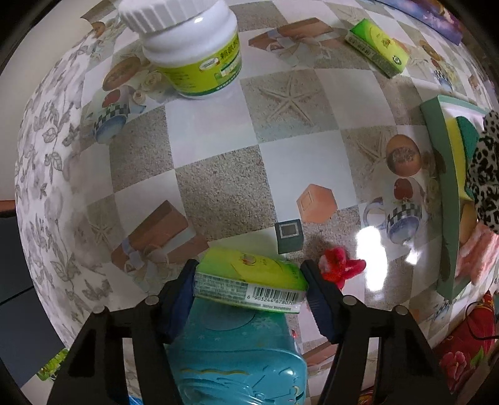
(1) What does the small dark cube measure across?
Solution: 21 millimeters.
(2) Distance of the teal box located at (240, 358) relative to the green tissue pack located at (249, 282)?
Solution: 41 millimeters.
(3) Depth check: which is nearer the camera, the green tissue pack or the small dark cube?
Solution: The green tissue pack.
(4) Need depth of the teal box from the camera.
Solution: 65 millimeters.
